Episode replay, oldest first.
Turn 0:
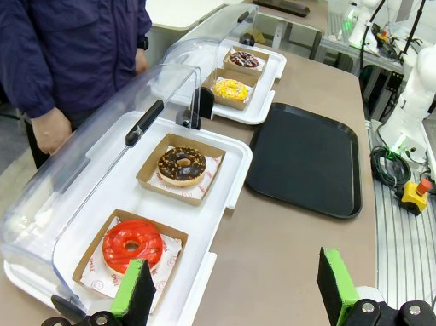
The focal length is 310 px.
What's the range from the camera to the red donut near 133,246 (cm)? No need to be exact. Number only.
45
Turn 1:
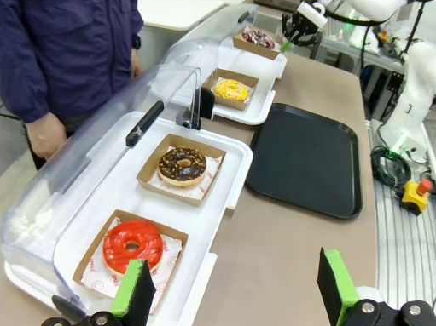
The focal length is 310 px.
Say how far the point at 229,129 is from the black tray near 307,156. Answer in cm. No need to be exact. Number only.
20
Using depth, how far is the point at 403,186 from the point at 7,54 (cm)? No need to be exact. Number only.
111
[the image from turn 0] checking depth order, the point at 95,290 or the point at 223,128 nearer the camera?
point at 95,290
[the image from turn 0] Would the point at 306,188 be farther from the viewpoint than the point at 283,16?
no
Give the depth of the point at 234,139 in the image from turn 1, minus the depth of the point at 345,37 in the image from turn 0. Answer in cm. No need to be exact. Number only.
-153
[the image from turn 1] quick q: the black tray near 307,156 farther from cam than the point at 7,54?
yes
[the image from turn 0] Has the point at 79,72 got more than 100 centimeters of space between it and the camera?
no
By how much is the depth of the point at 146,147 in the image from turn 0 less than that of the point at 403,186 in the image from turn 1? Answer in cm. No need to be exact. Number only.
22
